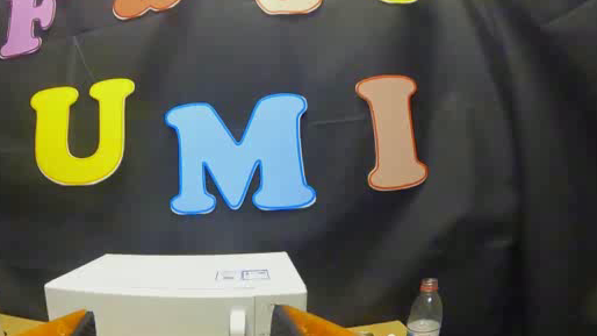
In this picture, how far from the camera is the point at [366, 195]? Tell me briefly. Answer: The camera sees the point at [366, 195] at a depth of 86.3 cm.
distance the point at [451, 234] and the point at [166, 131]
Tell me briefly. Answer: Going straight from the point at [451, 234] to the point at [166, 131] covers 74.0 cm.
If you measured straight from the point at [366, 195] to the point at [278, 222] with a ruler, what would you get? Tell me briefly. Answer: From the point at [366, 195] to the point at [278, 222] it is 21.2 cm.
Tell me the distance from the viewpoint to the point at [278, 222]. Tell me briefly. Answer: From the viewpoint of this photo, the point at [278, 222] is 84.4 cm away.
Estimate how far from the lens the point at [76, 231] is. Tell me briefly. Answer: The distance from the camera to the point at [76, 231] is 81.1 cm.
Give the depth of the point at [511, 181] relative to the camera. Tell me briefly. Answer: The point at [511, 181] lies at roughly 88.0 cm from the camera.
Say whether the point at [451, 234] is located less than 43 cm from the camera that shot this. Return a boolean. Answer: False
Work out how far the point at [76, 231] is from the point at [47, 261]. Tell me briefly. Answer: The point at [76, 231] and the point at [47, 261] are 13.3 cm apart.
